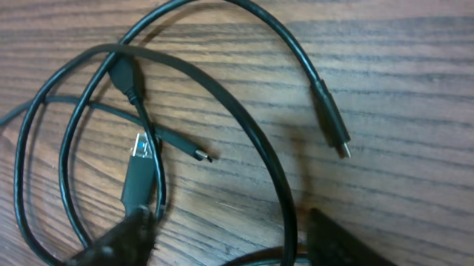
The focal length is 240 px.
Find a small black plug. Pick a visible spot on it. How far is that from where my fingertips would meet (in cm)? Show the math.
Where the fingertips would meet: at (234, 220), depth ≈ 9.5 cm
Small black plug: at (126, 73), depth ≈ 13.7 cm
Forward = object depth - fingertip depth = 13.7 - 9.5 = 4.2 cm
Right of the fingertips ≈ -6.2 cm
Down from the fingertips ≈ -6.8 cm
Distance = sqrt(forward^2 + right^2 + down^2) = sqrt(4.2^2 + (-6.2)^2 + (-6.8)^2) = 10.1 cm
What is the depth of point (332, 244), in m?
0.069
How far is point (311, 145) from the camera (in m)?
0.116
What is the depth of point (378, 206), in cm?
10.7
